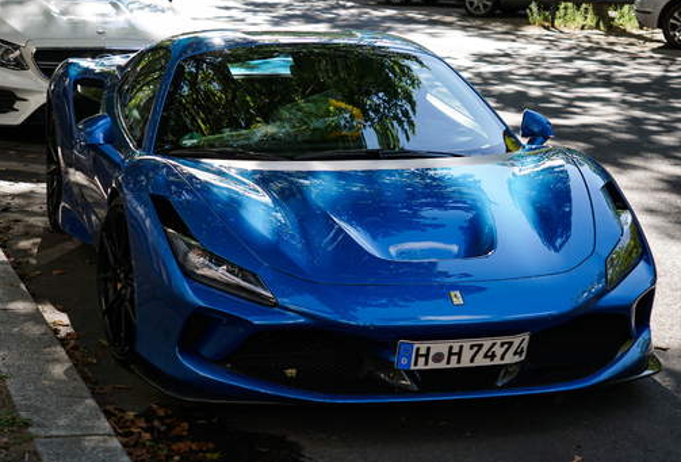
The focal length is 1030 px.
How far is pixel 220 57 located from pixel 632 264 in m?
2.22

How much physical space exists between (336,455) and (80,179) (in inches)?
98.6

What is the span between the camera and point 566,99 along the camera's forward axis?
1124cm

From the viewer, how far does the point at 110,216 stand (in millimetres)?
4383

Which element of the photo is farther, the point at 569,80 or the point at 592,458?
the point at 569,80

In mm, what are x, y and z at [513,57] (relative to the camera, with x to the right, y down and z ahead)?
(2441, -2441, 14380)

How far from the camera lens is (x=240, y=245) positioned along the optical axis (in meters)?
3.67

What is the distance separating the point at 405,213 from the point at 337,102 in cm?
100

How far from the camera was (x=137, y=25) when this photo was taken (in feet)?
28.6

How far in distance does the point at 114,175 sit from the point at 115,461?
1702 millimetres

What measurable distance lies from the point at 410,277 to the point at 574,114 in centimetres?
728

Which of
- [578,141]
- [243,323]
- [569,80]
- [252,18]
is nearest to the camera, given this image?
[243,323]

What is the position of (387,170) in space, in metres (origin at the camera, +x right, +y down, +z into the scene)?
(0.20, -0.26, 4.32)

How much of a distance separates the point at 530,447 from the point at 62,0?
669 centimetres

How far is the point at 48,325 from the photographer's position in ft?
14.5

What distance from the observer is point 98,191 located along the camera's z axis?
498 centimetres

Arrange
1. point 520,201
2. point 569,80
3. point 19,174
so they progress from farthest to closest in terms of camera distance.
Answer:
point 569,80 > point 19,174 > point 520,201

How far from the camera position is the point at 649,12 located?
15516 mm

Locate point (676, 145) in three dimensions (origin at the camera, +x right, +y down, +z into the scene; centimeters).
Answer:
(295, -75, 896)

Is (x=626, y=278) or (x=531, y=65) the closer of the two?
(x=626, y=278)

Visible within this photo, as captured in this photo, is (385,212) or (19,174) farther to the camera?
(19,174)

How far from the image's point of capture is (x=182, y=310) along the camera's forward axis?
357cm

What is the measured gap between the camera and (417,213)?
394cm
